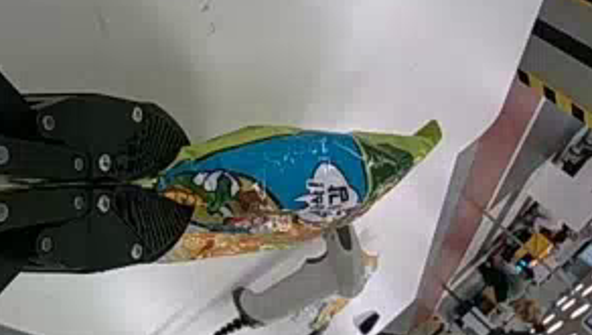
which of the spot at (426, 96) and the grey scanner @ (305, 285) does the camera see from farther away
The grey scanner @ (305, 285), by depth.
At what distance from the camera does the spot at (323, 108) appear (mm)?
390 mm, roughly.
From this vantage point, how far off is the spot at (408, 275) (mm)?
The depth is 1183 mm.
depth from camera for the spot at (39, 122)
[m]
Somewhere near 0.165 m.
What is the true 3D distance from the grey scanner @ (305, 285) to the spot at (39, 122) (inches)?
Best guess: 18.6 in.
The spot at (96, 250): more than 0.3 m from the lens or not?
no
